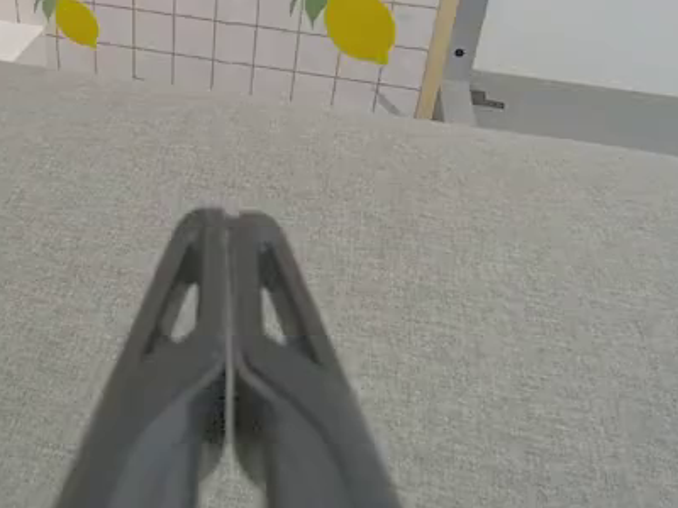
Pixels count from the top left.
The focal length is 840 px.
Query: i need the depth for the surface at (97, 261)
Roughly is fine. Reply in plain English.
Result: Roughly 0.32 meters from the viewpoint.
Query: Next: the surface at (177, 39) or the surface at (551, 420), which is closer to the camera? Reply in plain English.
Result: The surface at (551, 420).
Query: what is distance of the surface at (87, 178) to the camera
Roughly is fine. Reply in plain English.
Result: Close to 0.37 meters.
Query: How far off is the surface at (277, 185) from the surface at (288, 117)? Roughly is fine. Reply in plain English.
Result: Roughly 0.07 meters.
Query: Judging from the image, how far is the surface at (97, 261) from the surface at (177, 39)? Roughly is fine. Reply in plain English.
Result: My estimate is 0.69 meters.
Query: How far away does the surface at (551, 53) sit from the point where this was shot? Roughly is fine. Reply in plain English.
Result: Roughly 1.10 meters.
